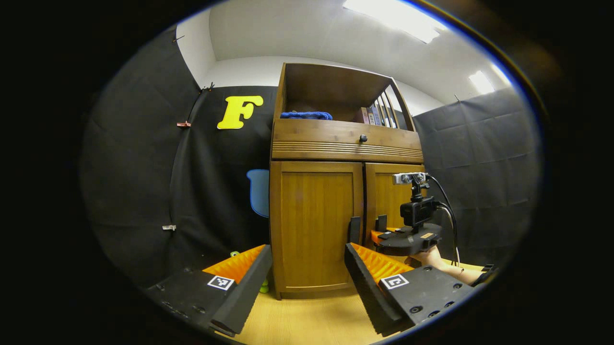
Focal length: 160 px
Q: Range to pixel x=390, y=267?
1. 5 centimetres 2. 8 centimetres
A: 2.
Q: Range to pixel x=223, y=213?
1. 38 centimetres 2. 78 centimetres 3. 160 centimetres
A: 2.
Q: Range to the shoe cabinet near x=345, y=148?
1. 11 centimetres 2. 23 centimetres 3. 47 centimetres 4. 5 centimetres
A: 3.
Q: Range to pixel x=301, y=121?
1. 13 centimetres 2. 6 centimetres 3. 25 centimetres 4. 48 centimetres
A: 4.
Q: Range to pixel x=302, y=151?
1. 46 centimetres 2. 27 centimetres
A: 1.
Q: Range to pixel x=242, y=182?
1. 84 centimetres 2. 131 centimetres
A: 1.
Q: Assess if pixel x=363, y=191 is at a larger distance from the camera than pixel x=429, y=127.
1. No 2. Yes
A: 1.
